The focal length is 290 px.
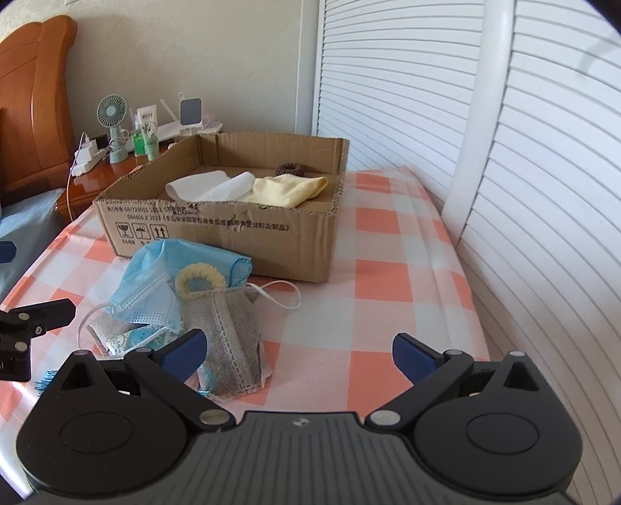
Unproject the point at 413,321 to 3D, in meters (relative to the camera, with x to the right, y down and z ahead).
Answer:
(0.097, 0.048, 0.237)

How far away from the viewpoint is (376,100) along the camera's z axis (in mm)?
566

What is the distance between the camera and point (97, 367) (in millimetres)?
73

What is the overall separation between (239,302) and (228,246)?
6.0cm

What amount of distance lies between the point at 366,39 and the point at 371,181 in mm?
413

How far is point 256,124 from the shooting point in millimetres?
962

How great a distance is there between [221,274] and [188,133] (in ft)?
2.43

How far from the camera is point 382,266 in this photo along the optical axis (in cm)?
29.1

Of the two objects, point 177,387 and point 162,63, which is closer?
point 177,387

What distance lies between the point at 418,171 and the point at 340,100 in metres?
0.41

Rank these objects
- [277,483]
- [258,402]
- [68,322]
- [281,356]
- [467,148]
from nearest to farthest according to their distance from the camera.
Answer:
[277,483] < [68,322] < [258,402] < [281,356] < [467,148]

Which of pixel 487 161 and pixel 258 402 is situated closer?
pixel 258 402

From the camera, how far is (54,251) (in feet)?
0.96

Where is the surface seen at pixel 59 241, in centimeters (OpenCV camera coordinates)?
(-36.3, -3.7, 31.7)

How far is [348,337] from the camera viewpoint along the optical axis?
225 millimetres

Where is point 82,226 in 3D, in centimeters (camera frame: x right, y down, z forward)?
(-32.7, -5.8, 33.7)

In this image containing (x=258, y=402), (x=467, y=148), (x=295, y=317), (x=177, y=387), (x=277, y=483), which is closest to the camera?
(x=277, y=483)

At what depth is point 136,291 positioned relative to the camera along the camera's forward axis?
0.581 ft

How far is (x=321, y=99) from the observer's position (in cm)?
87.0

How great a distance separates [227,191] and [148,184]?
0.366ft

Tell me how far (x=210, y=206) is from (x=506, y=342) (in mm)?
378

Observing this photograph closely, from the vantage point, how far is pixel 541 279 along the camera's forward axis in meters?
0.24

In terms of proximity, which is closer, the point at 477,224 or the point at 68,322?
the point at 68,322
